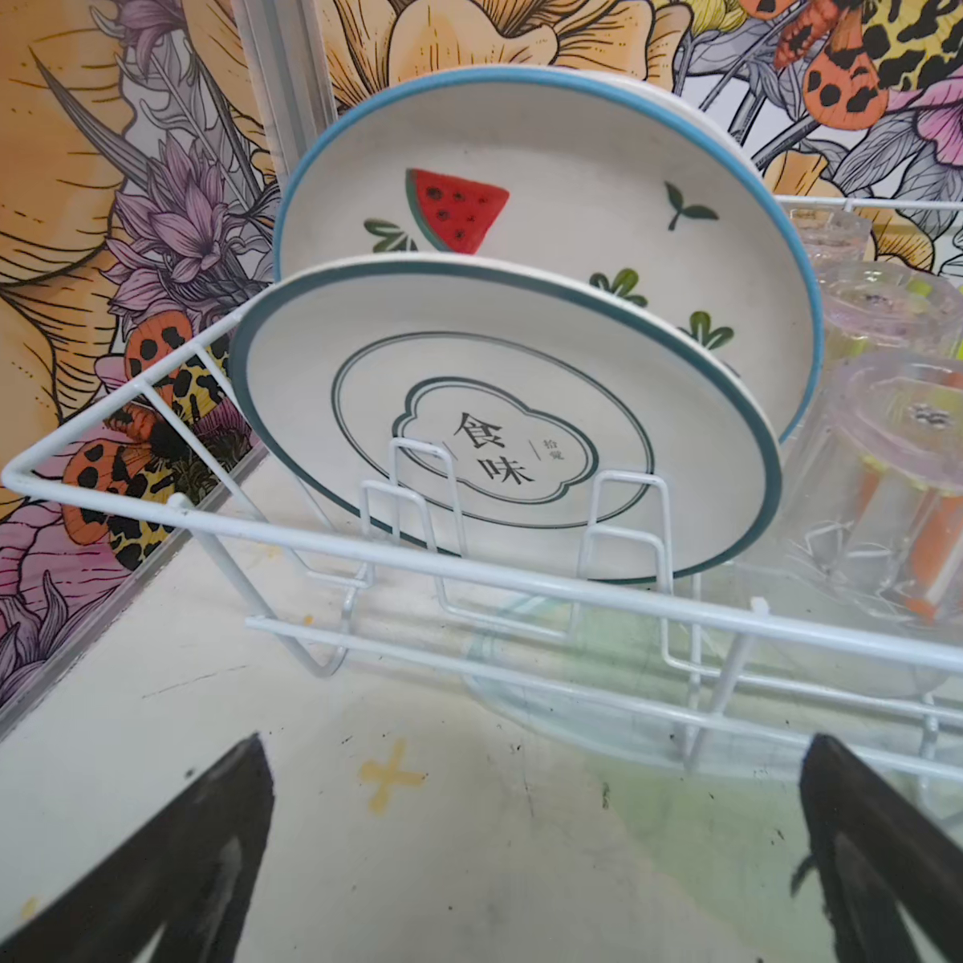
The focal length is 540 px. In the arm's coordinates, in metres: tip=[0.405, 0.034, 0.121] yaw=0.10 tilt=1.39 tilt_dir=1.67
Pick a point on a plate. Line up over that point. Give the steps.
Plate: pixel (474, 355)
Going straight down, the gripper lands at: (535, 960)
Error right in the image: about -0.017 m
Error up in the image: about 0.100 m
Image right, in the arm's axes = (cos(yaw), sin(yaw)) = (cos(0.10), sin(0.10)) = (0.995, 0.100)
Image up, in the arm's axes = (-sin(yaw), cos(yaw)) = (-0.100, 0.995)
Move = error right * image right + error up * image up = -0.017 * (0.995, 0.100) + 0.100 * (-0.100, 0.995) = (-0.027, 0.098) m
Goal = tip + move = (0.405, 0.034) + (-0.027, 0.098) = (0.378, 0.132) m
Length of the move = sqrt((-0.027)^2 + 0.098^2) = 0.102 m
Lined up already (within 0.02 m)? 0.102 >= 0.02, so no
